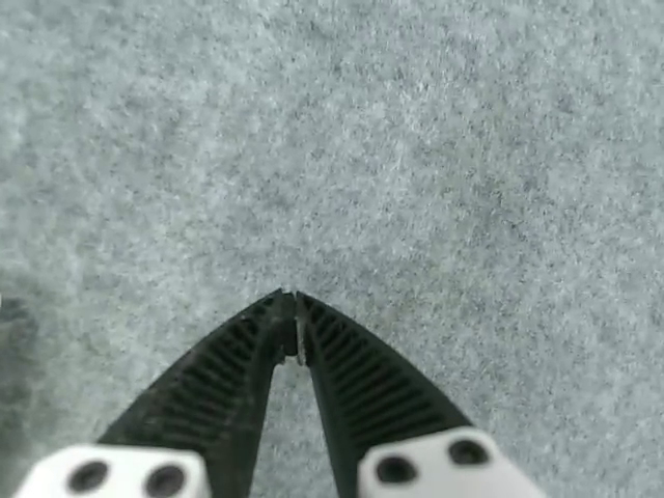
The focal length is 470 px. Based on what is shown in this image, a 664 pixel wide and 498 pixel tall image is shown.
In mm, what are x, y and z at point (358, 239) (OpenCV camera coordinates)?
(11, -1, 162)

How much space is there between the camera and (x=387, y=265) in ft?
0.55

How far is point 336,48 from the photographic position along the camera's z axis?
15.4cm

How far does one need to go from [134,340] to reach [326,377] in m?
0.07

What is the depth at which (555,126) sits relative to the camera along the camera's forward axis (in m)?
0.19

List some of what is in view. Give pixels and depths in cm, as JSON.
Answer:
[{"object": "grey bench", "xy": [435, 157], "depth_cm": 17.2}]

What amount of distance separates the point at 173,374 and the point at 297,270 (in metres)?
0.07

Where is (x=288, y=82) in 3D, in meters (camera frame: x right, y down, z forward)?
(-0.012, -0.050, 0.150)

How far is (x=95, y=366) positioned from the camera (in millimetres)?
138

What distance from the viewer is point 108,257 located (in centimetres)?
13.7

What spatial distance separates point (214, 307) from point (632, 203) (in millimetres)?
179

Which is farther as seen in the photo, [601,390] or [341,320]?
[601,390]

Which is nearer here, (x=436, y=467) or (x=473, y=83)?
(x=436, y=467)

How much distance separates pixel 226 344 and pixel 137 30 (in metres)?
0.09

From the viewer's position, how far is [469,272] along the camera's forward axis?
179 mm

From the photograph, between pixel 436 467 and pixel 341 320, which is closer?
pixel 436 467

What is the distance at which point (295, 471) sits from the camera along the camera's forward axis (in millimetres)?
160

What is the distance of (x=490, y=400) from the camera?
0.18 meters
